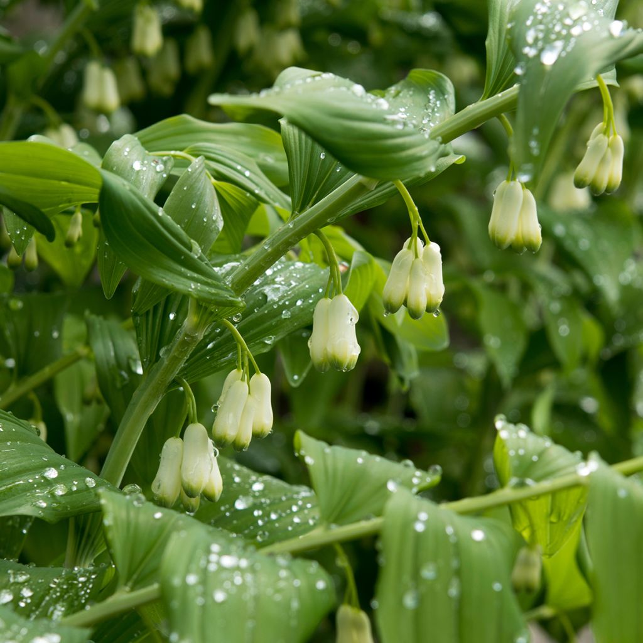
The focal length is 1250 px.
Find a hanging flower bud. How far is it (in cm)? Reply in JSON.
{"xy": [342, 333], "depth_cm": 33.2}
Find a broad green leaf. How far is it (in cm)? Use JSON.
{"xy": [362, 117], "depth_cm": 28.5}
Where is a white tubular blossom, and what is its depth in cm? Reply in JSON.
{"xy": [194, 459], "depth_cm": 33.2}
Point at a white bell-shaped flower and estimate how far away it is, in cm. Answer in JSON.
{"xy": [320, 336], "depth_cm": 33.3}
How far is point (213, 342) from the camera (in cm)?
35.1
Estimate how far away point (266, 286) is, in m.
0.369
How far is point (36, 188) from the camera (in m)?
0.314
